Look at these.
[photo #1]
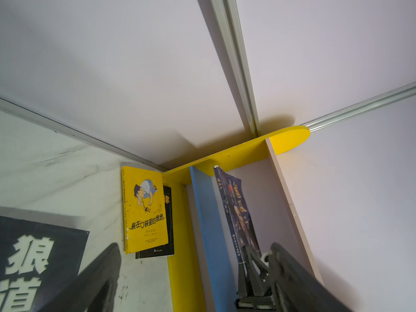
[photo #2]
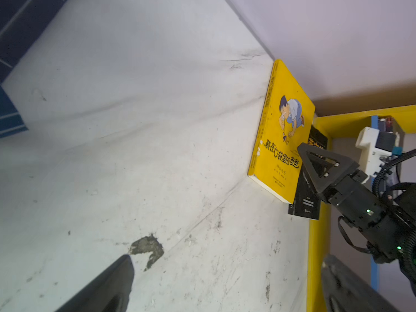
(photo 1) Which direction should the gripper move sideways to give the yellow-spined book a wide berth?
Right

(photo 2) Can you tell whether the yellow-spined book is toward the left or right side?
Right

